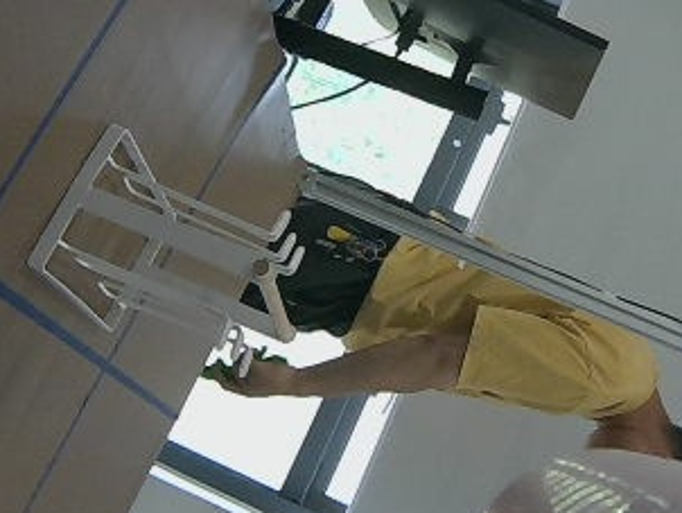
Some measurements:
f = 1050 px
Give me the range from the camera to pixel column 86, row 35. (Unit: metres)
From where the picture was taken, pixel column 86, row 35 is about 0.756 m away.
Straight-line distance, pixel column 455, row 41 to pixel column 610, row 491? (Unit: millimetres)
The straight-line distance between pixel column 455, row 41 and pixel column 610, row 491 is 1123 mm.
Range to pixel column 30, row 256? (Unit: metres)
The range from the camera to pixel column 30, row 256 is 0.830 m.
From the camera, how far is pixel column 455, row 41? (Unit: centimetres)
In camera coordinates, pixel column 455, row 41 has a depth of 131.1 cm.
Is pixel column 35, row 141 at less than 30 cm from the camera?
No.
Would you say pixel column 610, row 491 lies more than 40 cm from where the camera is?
No.
